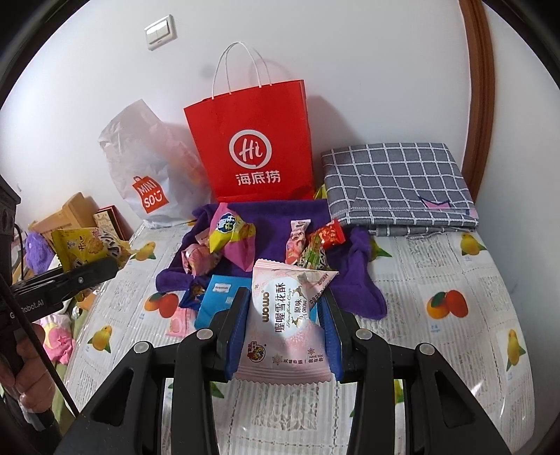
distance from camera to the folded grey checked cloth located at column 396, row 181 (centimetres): 41.0
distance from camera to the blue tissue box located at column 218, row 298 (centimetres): 26.9
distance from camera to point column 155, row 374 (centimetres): 6.0
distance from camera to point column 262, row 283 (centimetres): 11.1
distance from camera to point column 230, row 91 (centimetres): 39.8
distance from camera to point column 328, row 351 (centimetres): 8.6
